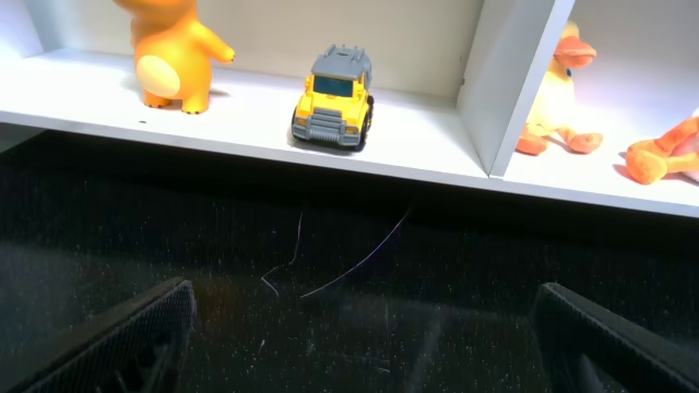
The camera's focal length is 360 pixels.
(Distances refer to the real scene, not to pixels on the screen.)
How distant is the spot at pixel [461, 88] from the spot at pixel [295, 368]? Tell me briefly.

Roughly 0.347 m.

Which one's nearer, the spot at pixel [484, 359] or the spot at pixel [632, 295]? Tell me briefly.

The spot at pixel [484, 359] is closest.

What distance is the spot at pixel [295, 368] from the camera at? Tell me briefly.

Estimated at 0.236 m.

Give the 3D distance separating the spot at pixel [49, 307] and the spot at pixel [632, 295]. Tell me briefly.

Somewhere around 0.487 m.

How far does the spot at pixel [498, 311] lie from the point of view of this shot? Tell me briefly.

I'd estimate 0.294 m.

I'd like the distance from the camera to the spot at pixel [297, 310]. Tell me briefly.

About 0.276 m from the camera.

